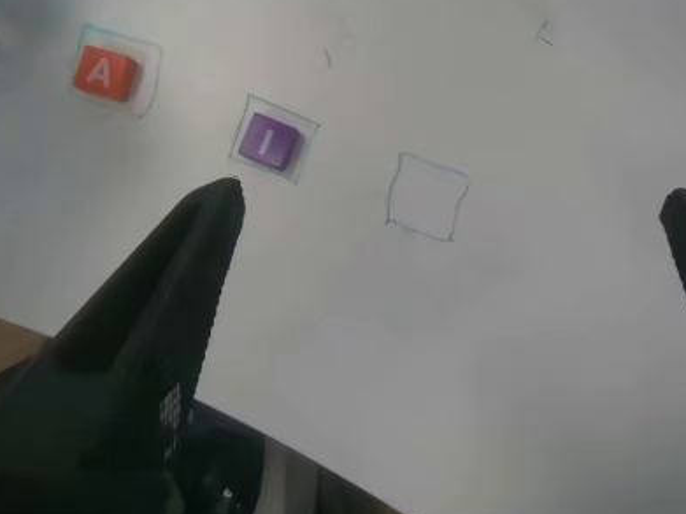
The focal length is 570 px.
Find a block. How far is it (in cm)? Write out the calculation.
Location: (106, 74)
Endpoints: (79, 65), (134, 83)
Size in the image = sqrt((134 - 79)^2 + (83 - 65)^2) = 58 px
Real size ≈ 3.6 cm
Distance from the camera = focal length * real size / size in the image = 570 * 3.6 / 58 = 35.4 cm
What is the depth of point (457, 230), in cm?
38.8
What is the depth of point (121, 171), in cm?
38.6
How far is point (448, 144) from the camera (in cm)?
38.8
